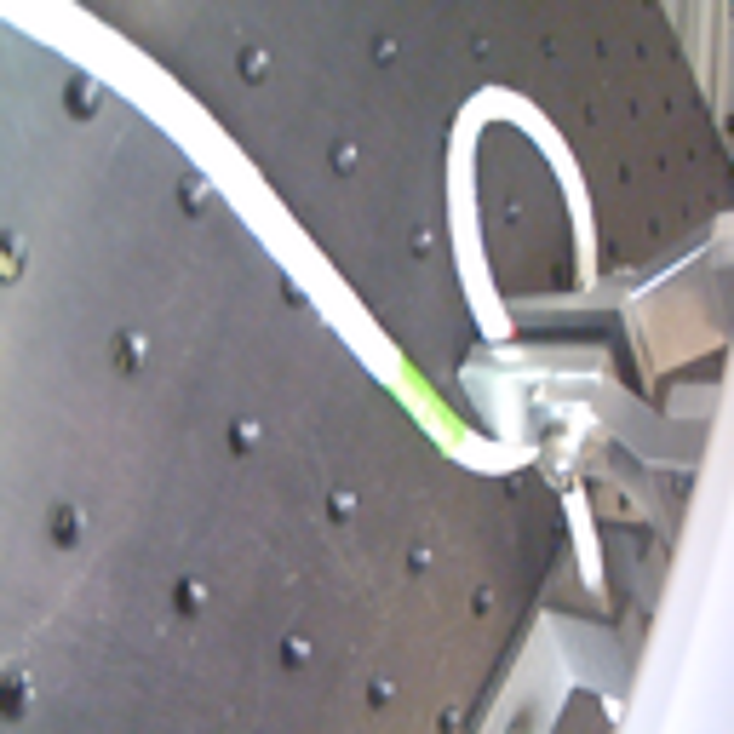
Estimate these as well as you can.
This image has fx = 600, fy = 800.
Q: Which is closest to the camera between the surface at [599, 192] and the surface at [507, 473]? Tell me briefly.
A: Going with the surface at [507, 473].
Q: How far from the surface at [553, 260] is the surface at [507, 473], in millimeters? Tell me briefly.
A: About 49 mm apart.
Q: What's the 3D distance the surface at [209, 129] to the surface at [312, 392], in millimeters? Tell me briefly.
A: 45 mm
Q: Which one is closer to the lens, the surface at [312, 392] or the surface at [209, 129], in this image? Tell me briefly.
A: the surface at [209, 129]
